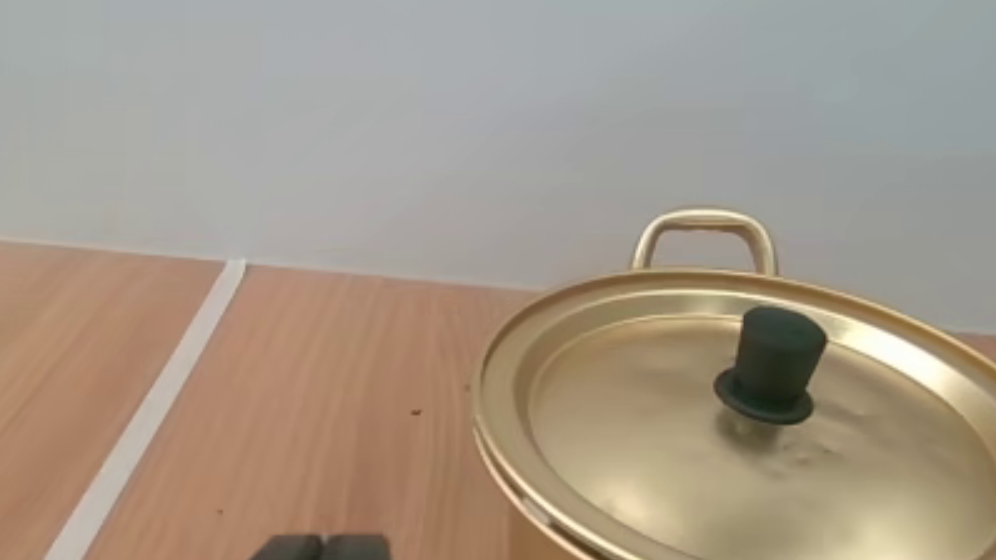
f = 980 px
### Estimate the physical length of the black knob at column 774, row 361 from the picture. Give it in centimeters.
3.2 centimeters.

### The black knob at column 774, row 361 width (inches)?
0.9 inches.

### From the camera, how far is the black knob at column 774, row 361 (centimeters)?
26.8 centimeters.

